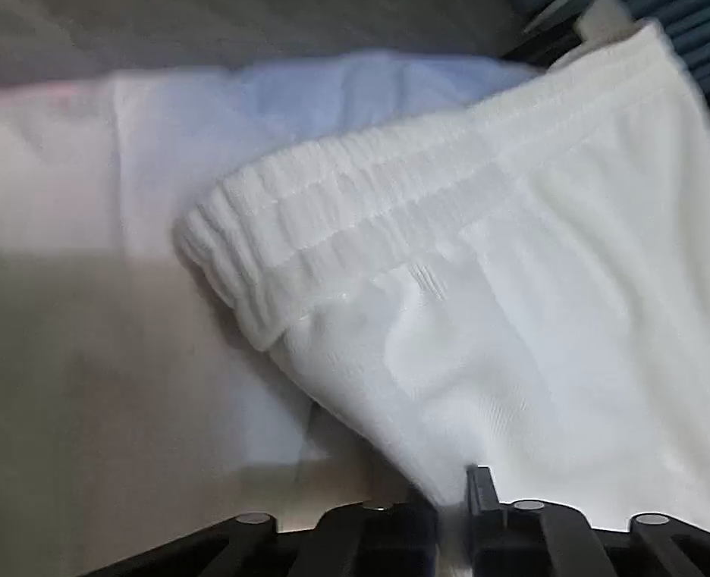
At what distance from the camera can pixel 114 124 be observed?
16.9 cm

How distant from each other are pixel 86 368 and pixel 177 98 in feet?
0.341

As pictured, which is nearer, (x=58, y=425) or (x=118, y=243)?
(x=58, y=425)

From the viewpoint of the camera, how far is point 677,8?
56.94 inches

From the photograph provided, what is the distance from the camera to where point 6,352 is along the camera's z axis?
126 millimetres

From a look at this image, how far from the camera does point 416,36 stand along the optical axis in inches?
56.95

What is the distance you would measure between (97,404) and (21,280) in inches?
1.53

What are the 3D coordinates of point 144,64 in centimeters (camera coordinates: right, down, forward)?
(-40.9, -42.3, 96.5)

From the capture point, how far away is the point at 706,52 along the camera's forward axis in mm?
1409

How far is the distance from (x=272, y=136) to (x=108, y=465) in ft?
0.444

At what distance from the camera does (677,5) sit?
144.0 centimetres

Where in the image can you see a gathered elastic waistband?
[387, 194]

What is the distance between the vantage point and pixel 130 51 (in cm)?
95.4

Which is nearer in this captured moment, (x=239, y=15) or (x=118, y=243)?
(x=118, y=243)

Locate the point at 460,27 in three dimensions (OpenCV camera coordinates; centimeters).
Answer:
(28.9, -80.1, 158.5)

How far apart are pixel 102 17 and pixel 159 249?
40.49 inches

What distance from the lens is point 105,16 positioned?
3.075 feet
